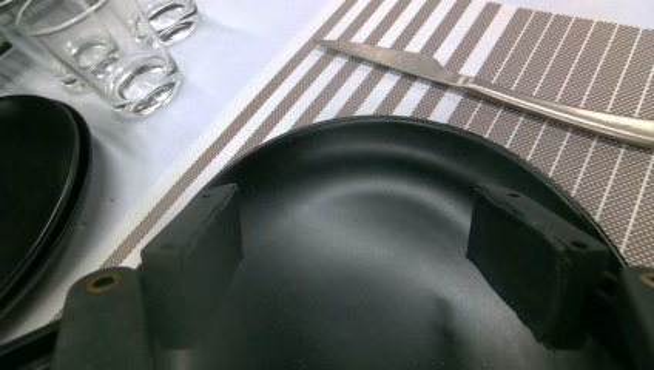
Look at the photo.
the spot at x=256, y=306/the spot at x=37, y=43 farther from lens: the spot at x=37, y=43
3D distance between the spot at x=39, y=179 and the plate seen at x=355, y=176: 22 cm
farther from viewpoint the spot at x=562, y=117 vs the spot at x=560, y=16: the spot at x=560, y=16
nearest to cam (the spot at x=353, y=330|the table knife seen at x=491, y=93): the spot at x=353, y=330
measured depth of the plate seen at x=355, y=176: 19 cm
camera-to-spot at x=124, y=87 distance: 28 cm
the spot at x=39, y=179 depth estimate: 23 cm
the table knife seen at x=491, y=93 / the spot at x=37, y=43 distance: 29 cm
